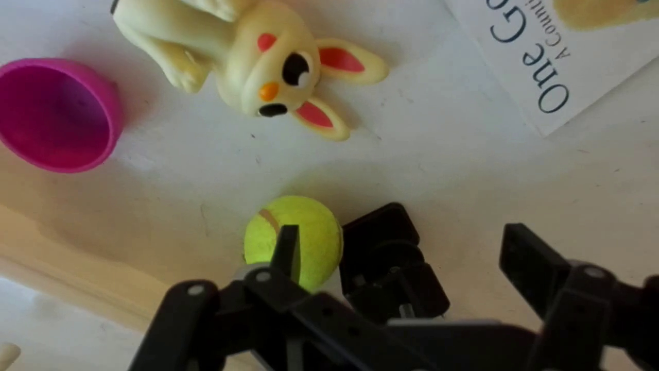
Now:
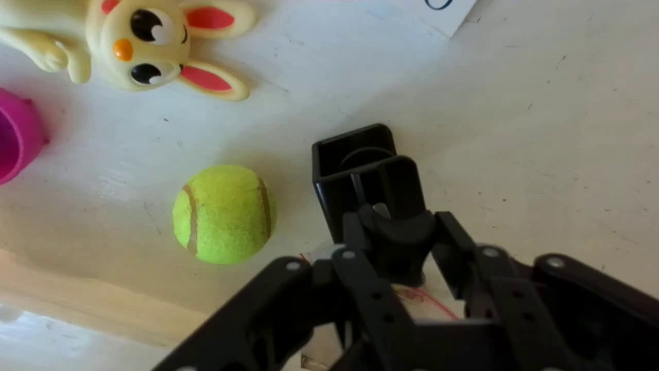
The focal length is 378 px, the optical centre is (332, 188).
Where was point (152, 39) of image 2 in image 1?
[296, 84]
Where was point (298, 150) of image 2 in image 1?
[368, 191]
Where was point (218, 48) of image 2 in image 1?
[333, 86]
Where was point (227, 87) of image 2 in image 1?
[329, 125]
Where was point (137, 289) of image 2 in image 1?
[165, 279]
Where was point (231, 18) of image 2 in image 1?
[362, 67]
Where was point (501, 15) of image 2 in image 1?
[585, 124]
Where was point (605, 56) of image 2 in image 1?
[645, 176]
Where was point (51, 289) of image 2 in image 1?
[91, 277]
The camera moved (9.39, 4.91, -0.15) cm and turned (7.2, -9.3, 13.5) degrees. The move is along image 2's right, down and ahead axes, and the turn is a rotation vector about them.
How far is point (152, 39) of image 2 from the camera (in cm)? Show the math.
In image 1: (296, 84)
Lens distortion: small
With the camera's turn undone = (296, 84) rotated by (-7.2, 9.3, -13.5) degrees = (340, 138)
Shift in x = 340 - 152 = 188 px
Pixels from centre = 340 - 332 = 8 px
Depth = (focal length · move right - pixels from centre · move ahead) / shift = (378 · 9.39 - 8 · (-0.15)) / 188 = (3549.42 - (-1.2)) / 188 = 3550.62 / 188 = 18.9 cm
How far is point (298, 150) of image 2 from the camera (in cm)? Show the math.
In image 1: (368, 191)
Lens distortion: small
With the camera's turn undone = (368, 191) rotated by (-7.2, 9.3, -13.5) degrees = (437, 223)
Shift in x = 437 - 298 = 139 px
Pixels from centre = 437 - 332 = 105 px
Depth = (focal length · move right - pixels from centre · move ahead) / shift = (378 · 9.39 - 105 · (-0.15)) / 139 = (3549.42 - (-15.75)) / 139 = 3565.17 / 139 = 25.6 cm
